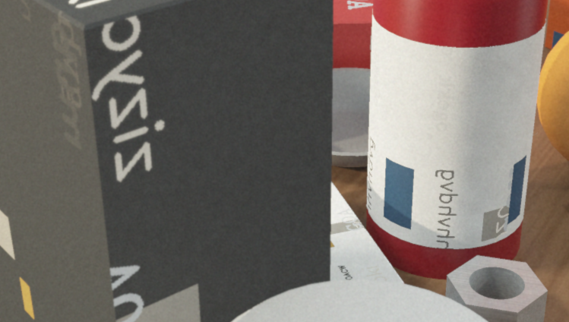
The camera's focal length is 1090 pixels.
The direct distance between the spot at (46, 318) and the nut at (501, 285) works out to 0.192 m.
Measured from the camera, the farther of the spot at (358, 179) and the nut at (501, 285) is the spot at (358, 179).
Looking through the camera, the spot at (343, 224) is about 0.403 m away.
The estimated depth of the spot at (383, 216) from the camera is 0.439 m.
The depth of the spot at (510, 210) is 0.431 m.
The vector from the spot at (77, 48) to the spot at (427, 67) has a length of 0.195 m.
In this image, the depth of the spot at (427, 67) is roughly 0.394 m.
The spot at (77, 48) is at a depth of 0.223 m.
